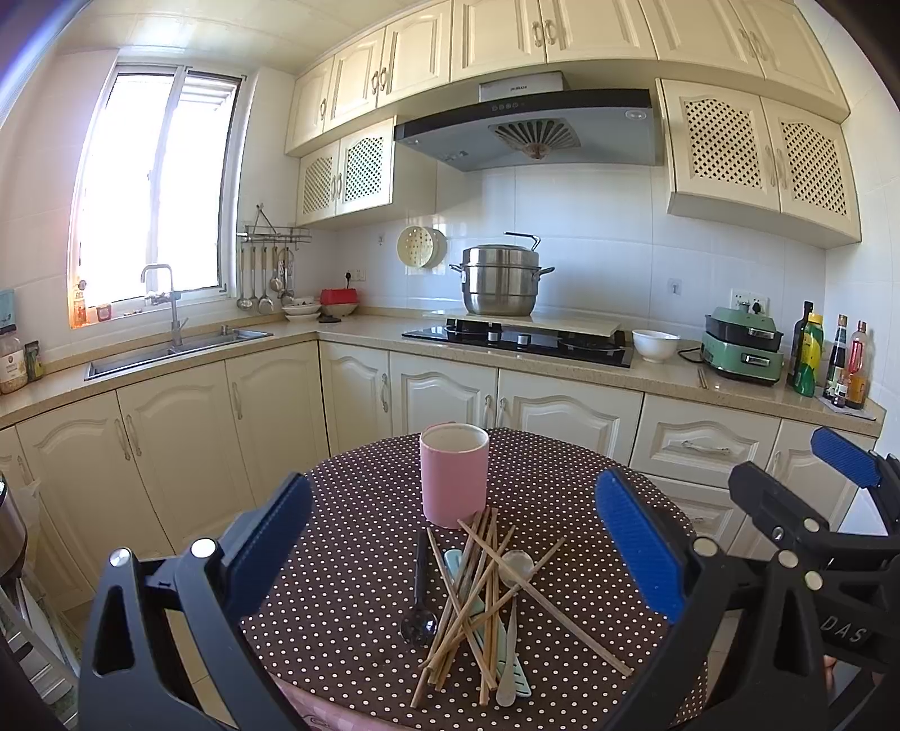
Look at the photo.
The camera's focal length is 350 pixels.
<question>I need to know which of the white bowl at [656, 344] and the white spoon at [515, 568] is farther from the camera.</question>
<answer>the white bowl</answer>
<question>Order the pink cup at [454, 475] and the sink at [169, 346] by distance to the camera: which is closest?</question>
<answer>the pink cup</answer>
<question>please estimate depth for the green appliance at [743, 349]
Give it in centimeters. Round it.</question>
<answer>about 68 cm</answer>
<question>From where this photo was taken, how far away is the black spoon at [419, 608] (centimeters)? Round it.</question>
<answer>about 27 cm</answer>
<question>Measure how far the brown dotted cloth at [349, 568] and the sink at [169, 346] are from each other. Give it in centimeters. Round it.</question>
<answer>about 146 cm</answer>
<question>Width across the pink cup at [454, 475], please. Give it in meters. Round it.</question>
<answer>about 0.08 m</answer>
